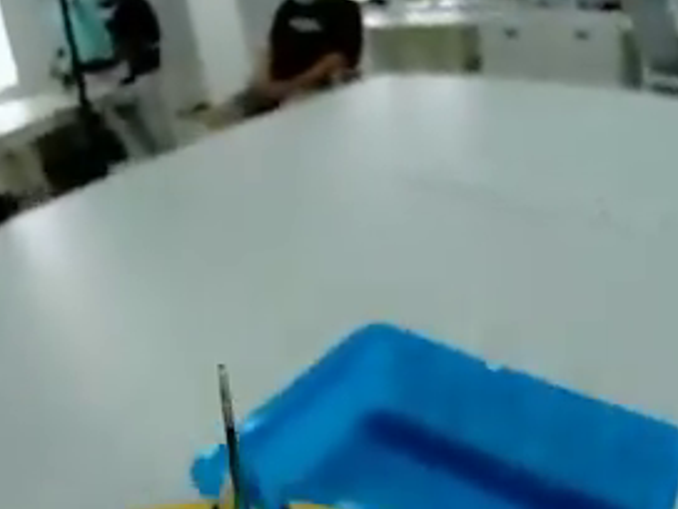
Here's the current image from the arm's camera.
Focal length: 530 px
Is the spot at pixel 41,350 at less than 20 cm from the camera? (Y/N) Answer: N
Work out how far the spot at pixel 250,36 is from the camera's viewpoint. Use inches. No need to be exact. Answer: 144 in.
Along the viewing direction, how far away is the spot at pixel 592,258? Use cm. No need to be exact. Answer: Estimated at 39 cm.
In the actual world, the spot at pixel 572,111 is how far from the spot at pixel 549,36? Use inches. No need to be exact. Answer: Looks like 73 in.
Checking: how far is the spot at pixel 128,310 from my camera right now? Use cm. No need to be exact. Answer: Roughly 41 cm from the viewpoint.
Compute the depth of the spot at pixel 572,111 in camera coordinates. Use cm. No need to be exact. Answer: Maybe 79 cm.
